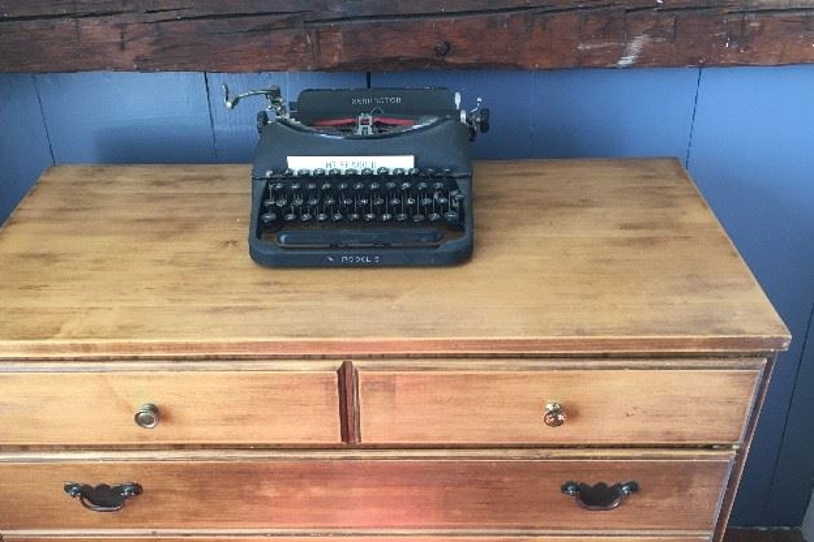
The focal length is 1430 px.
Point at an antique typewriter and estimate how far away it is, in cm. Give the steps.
Position in the image: (361, 179)
Edges: (252, 184), (468, 171)
Span in the image = sqrt((468 - 252)^2 + (184 - 171)^2) = 216 px
True span: about 29.2 cm
Distance from the camera = focal length * true span / span in the image = 1430 * 29.2 / 216 = 193.3 cm
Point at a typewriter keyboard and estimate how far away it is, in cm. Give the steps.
Position in the image: (363, 207)
Edges: (261, 207), (465, 207)
Span in the image = 465 - 261 = 204 px
True span: about 27.1 cm
Distance from the camera = focal length * true span / span in the image = 1430 * 27.1 / 204 = 190.0 cm
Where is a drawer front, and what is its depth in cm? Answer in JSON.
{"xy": [358, 494], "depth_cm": 189.7}
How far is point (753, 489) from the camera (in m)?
2.60
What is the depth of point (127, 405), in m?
1.81
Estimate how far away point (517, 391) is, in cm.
178.0
